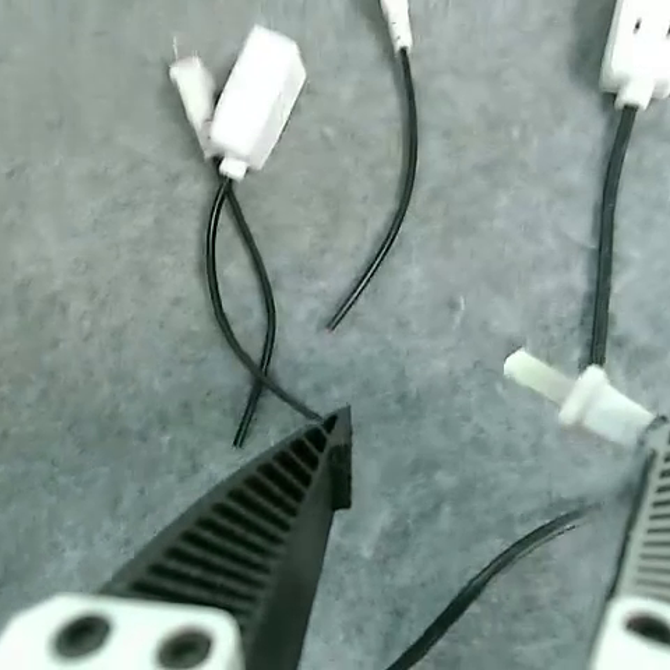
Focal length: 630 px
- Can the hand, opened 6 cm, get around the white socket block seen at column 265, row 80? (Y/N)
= Y.
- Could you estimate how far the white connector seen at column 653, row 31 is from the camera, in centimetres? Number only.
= 23.6
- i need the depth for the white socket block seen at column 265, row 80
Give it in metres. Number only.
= 0.247
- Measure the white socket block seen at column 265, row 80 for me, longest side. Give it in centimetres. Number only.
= 5.7
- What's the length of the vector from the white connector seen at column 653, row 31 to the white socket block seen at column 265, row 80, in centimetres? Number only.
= 14.8
